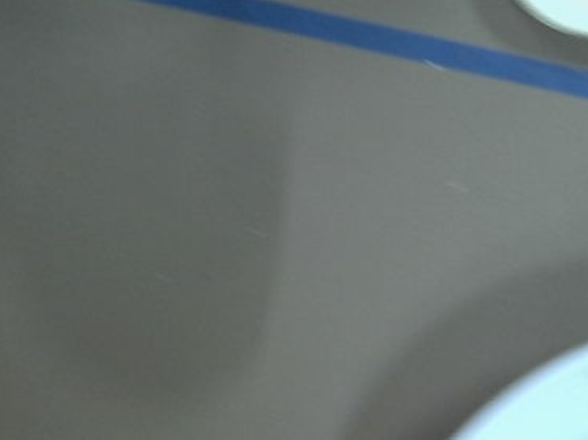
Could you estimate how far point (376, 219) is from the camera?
About 0.264 m
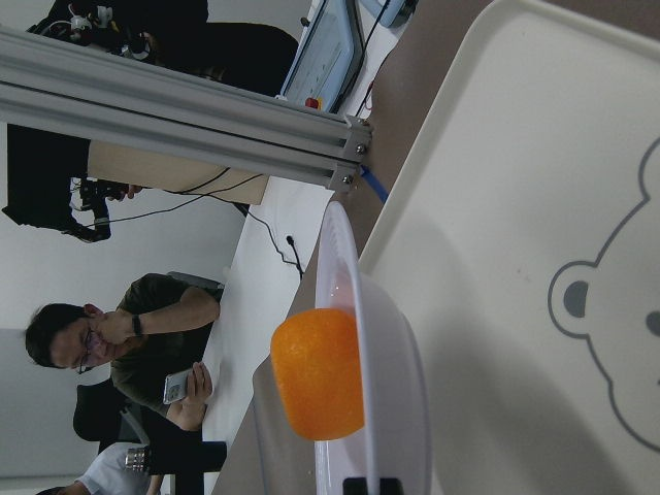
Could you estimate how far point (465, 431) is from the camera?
About 0.277 m
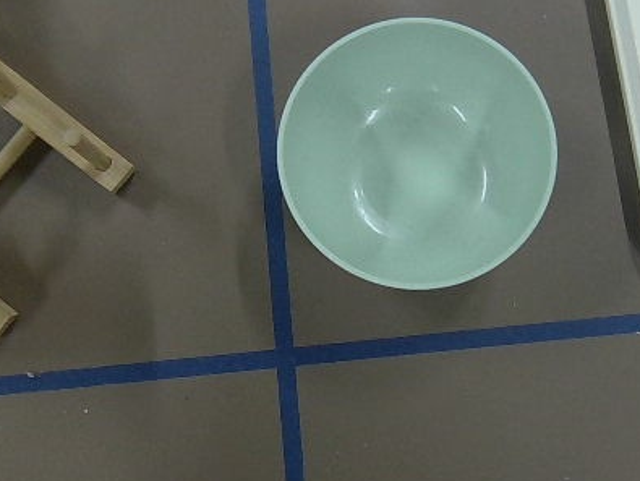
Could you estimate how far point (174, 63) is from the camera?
About 0.438 m
